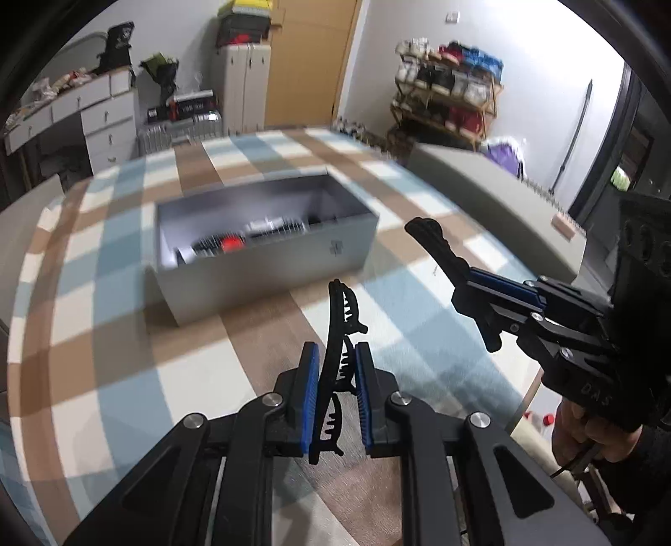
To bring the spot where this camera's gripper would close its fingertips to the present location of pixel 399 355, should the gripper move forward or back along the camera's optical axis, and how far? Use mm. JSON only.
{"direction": "forward", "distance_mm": 71}

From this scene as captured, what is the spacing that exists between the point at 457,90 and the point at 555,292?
1.491 meters

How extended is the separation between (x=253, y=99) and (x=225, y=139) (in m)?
1.133

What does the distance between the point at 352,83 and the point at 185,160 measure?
2285 mm

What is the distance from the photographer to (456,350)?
0.699ft

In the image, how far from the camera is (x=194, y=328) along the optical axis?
183 millimetres

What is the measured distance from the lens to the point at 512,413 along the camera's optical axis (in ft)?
0.570

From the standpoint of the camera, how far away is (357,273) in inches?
10.06

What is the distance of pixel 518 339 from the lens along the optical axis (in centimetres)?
11.0

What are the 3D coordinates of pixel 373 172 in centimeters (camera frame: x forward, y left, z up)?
(44.1, -6.8, 21.1)

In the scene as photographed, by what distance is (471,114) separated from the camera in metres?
1.043

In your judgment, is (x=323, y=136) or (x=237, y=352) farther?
(x=323, y=136)

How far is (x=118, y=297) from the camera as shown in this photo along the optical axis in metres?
0.181

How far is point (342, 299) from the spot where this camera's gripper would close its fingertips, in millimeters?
29

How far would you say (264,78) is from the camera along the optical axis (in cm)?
114.0

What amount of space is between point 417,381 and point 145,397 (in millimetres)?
208

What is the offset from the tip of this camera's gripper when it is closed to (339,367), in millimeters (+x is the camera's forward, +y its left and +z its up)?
(-16, -2, -2)

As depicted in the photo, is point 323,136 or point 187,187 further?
point 323,136

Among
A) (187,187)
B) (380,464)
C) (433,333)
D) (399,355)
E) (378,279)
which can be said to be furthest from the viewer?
(187,187)

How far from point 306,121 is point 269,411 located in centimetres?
253.6

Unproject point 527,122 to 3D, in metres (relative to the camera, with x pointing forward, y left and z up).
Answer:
(0.924, -1.080, 0.932)

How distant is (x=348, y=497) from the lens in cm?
12.2

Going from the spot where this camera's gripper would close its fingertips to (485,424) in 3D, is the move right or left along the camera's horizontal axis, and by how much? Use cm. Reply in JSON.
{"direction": "right", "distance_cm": 4.4}

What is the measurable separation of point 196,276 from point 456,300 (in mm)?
162

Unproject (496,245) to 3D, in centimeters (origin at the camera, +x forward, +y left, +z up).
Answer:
(36.0, -26.1, 6.9)

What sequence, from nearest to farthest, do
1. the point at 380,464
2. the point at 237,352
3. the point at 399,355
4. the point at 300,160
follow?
1. the point at 380,464
2. the point at 237,352
3. the point at 399,355
4. the point at 300,160

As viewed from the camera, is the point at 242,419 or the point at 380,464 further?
the point at 380,464
